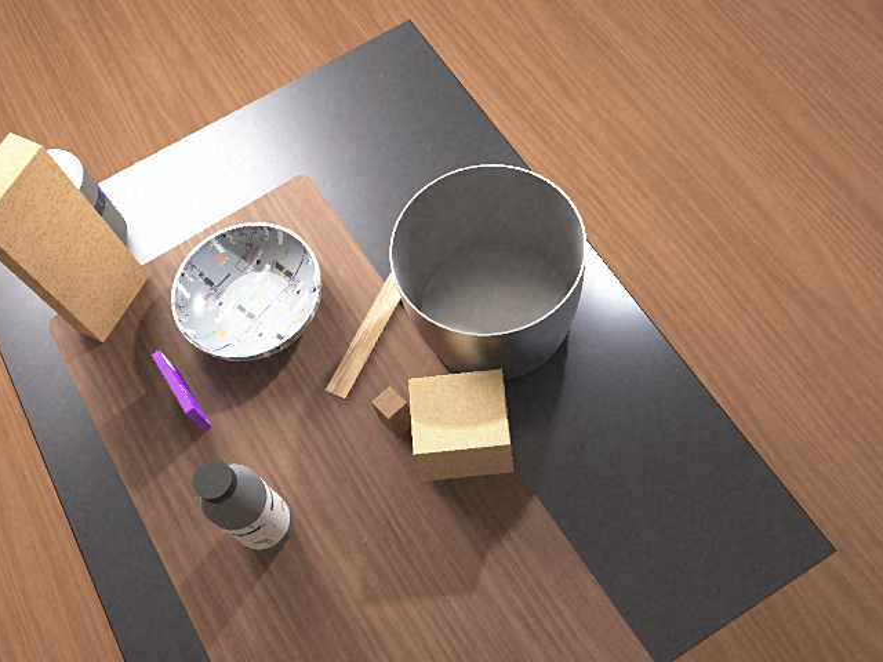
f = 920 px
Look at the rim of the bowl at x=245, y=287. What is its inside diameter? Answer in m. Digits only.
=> 0.14
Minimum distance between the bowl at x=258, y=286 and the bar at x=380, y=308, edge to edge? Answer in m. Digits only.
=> 0.04
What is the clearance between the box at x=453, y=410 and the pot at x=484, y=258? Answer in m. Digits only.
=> 0.01
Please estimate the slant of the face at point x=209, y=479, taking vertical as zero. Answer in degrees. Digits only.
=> 90
